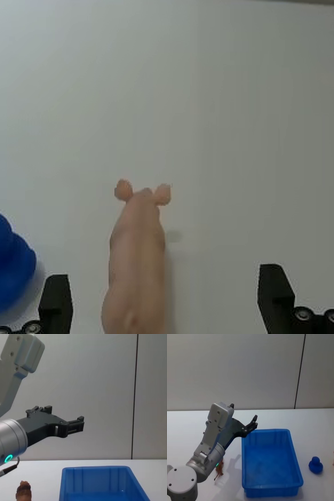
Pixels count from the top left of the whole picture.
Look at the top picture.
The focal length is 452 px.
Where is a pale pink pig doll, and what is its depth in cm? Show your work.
Location: (139, 273)
Edges: (109, 269), (167, 276)
Size in pixels = sqrt((167 - 109)**2 + (276 - 269)**2) = 58 px
Actual size ~ 3.0 cm
Distance = focal length * actual size / size in pixels = 452 * 3.0 / 58 = 23.4 cm
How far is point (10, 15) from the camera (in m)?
0.439
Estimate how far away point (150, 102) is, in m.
0.368
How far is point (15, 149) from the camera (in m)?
0.325
